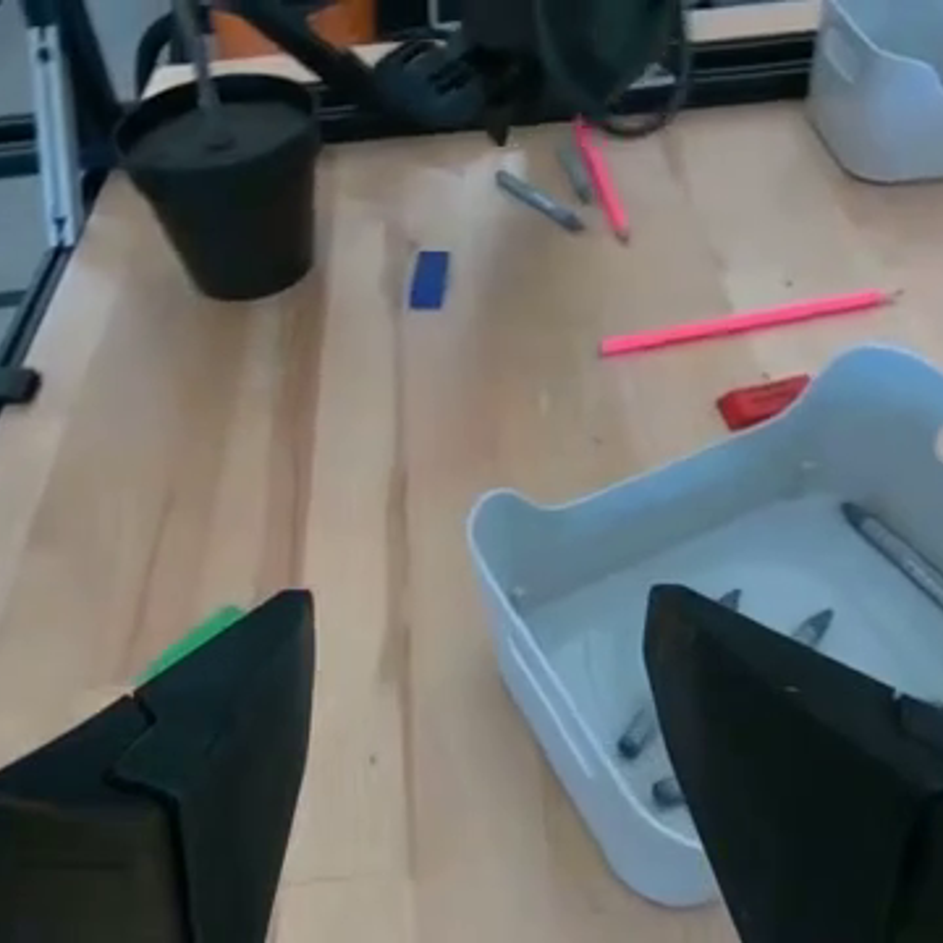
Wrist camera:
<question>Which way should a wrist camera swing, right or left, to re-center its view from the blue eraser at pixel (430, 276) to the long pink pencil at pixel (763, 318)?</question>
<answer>right</answer>
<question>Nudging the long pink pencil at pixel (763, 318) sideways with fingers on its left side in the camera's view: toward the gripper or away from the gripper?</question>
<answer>away from the gripper</answer>
